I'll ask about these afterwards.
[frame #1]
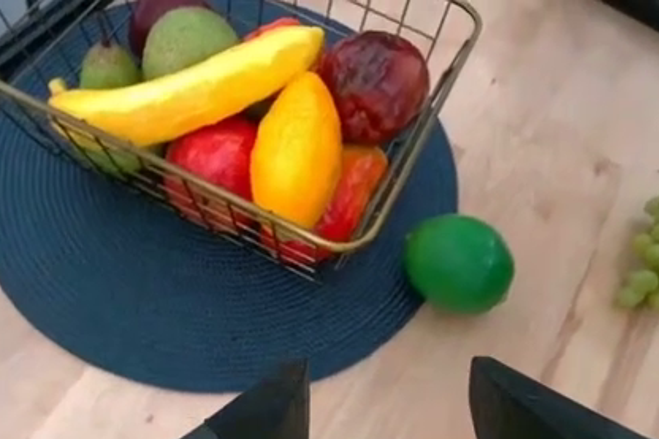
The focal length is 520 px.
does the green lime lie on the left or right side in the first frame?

right

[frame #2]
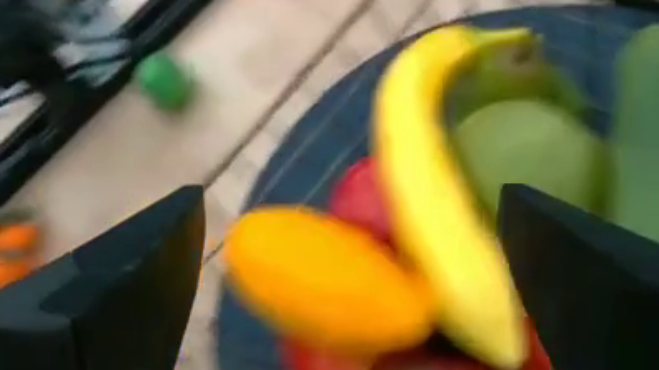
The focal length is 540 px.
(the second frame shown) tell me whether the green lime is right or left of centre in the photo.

left

